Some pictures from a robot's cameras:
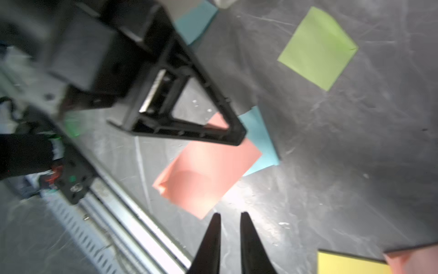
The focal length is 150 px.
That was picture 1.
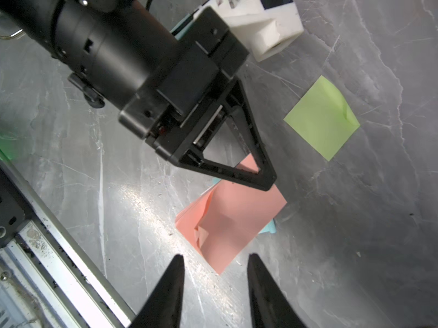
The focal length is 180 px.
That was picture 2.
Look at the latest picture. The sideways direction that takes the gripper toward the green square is right.
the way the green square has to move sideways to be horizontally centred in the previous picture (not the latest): left.
